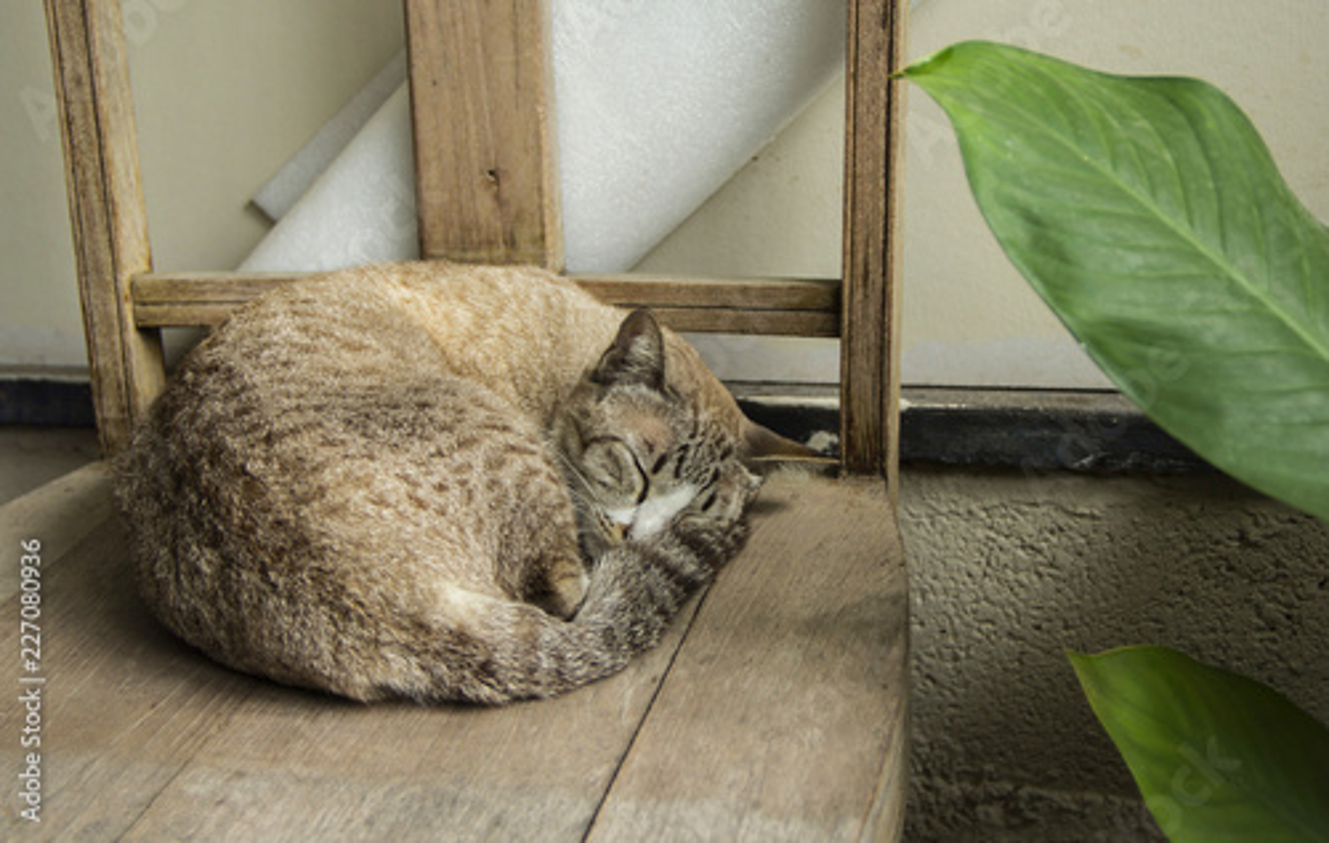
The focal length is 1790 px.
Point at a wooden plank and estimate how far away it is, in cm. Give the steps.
Position in the image: (607, 288)
Edges: (134, 293), (835, 304)
Size in the image = sqrt((835 - 134)^2 + (304 - 293)^2) = 701 px
True size ≈ 38.7 cm
Depth = focal length * true size / size in the image = 1790 * 38.7 / 701 = 98.8 cm
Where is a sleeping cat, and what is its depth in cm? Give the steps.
Position in the image: (437, 482)
Edges: (123, 503), (793, 450)
Size in the image = sqrt((793 - 123)^2 + (503 - 450)^2) = 672 px
True size ≈ 32.3 cm
Depth = focal length * true size / size in the image = 1790 * 32.3 / 672 = 86.0 cm
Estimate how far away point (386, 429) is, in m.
0.846
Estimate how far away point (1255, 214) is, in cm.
71.6
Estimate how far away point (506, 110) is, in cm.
97.3
